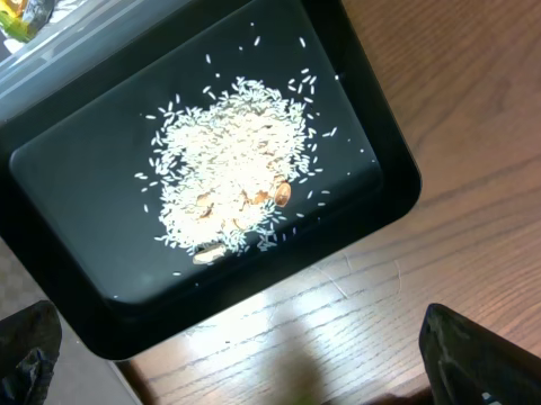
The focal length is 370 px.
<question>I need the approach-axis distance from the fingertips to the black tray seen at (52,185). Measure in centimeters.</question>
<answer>18.8</answer>
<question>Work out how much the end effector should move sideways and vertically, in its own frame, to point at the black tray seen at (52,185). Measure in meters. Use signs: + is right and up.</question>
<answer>-0.143, -0.034</answer>
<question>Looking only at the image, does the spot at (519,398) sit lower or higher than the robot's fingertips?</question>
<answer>lower</answer>
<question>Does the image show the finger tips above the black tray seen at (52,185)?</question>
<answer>no</answer>
